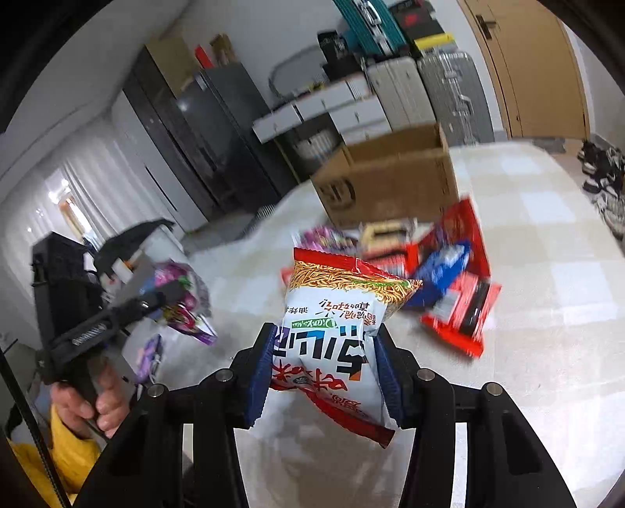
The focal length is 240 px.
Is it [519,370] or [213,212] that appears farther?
[213,212]

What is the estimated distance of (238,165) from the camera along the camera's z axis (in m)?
1.920

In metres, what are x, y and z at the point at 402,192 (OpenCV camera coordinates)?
(0.099, -0.100, 0.282)

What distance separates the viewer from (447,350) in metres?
0.178

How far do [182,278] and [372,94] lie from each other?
151.4 centimetres

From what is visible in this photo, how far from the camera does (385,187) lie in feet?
0.944

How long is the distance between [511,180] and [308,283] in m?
0.390

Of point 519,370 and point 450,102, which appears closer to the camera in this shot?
point 519,370

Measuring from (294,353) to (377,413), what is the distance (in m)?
0.044

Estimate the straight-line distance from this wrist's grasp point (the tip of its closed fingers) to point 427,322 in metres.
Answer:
0.103

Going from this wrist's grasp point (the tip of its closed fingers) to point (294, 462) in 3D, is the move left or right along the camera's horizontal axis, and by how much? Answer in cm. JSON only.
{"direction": "left", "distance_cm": 2.6}

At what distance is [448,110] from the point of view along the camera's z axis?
3.349 ft

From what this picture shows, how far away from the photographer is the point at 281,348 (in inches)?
3.87

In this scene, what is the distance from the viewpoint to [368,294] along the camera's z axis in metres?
0.110

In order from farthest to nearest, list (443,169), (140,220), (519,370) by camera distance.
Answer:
1. (140,220)
2. (443,169)
3. (519,370)

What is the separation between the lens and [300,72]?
1.483 metres

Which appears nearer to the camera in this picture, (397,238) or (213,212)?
(397,238)

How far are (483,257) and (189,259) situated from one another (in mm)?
1157

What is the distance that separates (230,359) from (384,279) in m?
0.257

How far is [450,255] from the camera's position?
199 mm

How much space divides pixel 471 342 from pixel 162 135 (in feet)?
10.004

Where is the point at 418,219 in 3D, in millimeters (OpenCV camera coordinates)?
(127, -70, 301)

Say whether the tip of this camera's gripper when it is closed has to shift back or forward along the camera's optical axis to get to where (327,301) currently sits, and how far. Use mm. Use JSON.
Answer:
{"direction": "back", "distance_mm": 21}

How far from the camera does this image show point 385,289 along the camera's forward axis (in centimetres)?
11.5

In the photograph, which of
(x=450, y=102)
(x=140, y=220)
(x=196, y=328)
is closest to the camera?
(x=196, y=328)

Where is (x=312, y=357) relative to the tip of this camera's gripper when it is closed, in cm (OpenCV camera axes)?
(-0.6, -0.2, -3.7)

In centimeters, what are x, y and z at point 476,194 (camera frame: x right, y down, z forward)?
(23.6, -11.9, 30.3)
